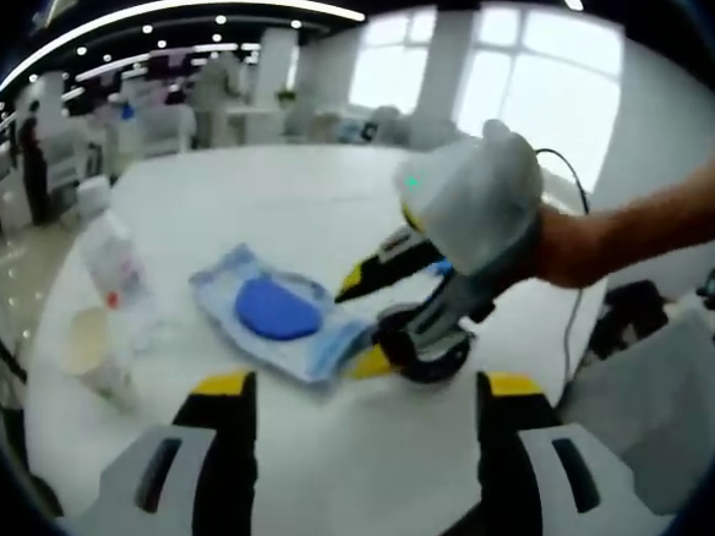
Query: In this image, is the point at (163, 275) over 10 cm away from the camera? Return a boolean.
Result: true
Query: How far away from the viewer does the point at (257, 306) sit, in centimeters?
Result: About 26.3 cm from the camera.
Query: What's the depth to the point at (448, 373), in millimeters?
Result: Around 234 mm.
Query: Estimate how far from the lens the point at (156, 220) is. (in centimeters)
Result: 38.3 cm or so.
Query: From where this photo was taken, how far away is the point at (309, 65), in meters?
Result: About 4.426 m from the camera.
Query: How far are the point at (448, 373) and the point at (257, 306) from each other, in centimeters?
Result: About 21.0 cm apart.
